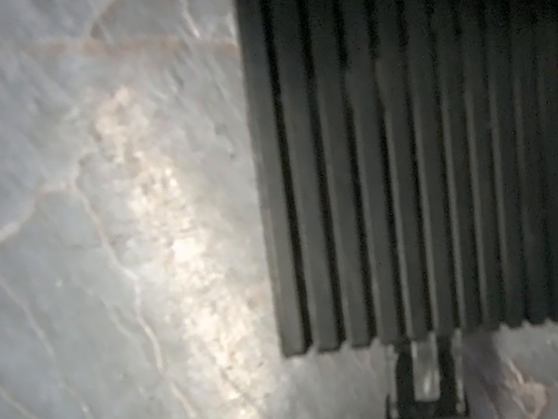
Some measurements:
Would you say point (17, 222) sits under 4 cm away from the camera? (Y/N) N
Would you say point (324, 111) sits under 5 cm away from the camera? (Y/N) N
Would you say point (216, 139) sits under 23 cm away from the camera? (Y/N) Y
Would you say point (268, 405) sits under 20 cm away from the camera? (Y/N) Y
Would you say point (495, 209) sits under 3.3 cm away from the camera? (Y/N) N
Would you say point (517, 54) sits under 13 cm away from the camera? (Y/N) Y
